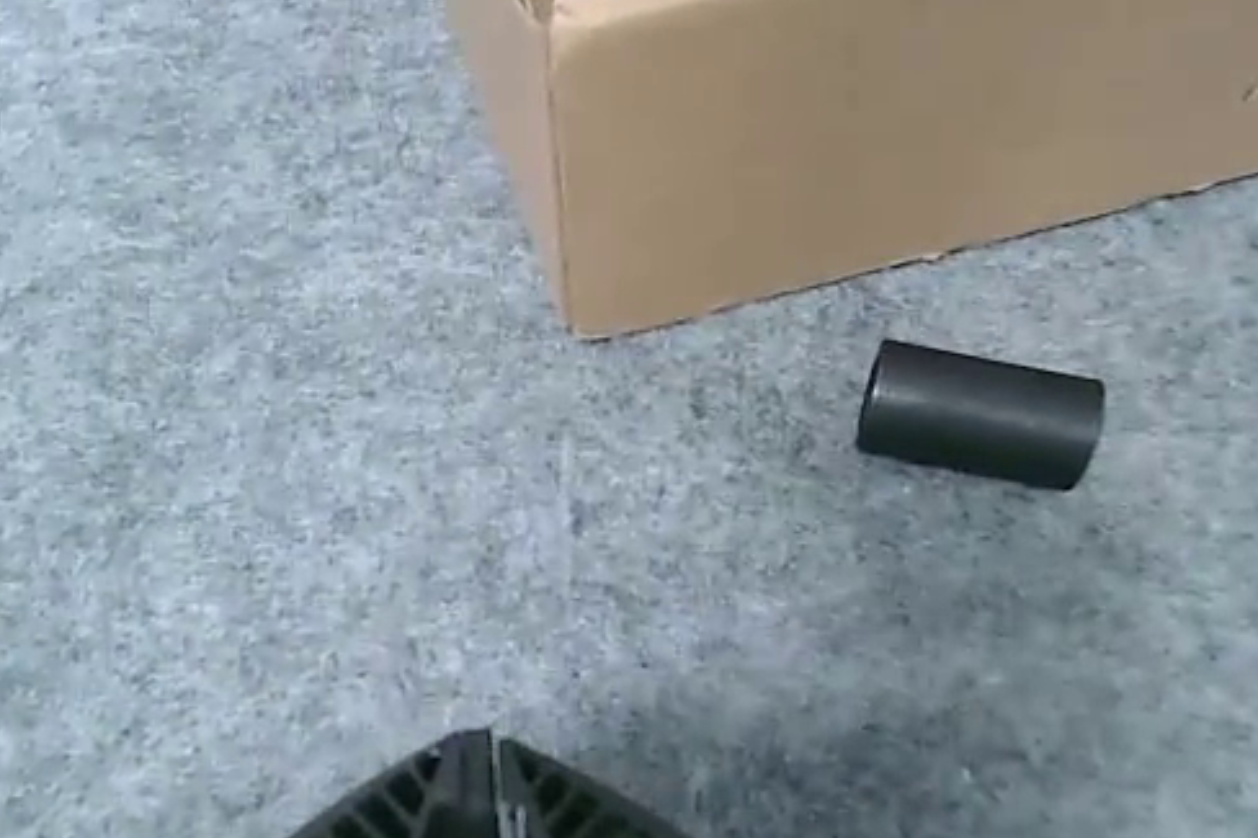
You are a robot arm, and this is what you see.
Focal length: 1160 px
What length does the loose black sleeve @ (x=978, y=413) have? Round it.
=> About 4 cm
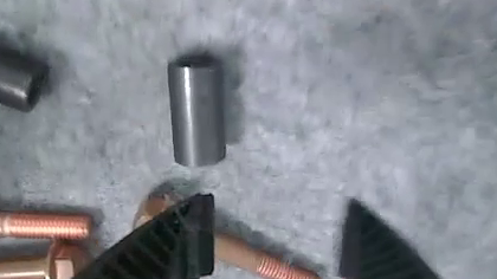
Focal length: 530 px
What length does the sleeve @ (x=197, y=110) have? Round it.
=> About 4 cm
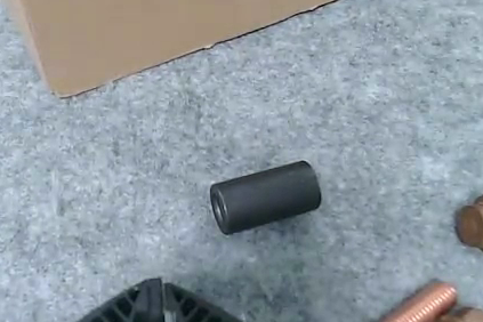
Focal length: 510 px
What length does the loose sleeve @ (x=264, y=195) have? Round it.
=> About 4 cm
